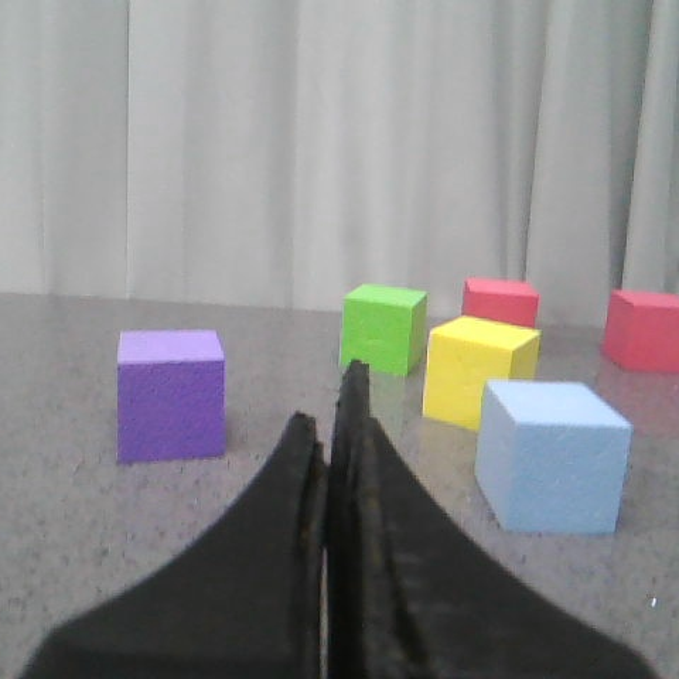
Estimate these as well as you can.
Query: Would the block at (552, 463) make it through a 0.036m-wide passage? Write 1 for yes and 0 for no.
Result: 0
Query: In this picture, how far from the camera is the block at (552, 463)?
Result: roughly 0.346m
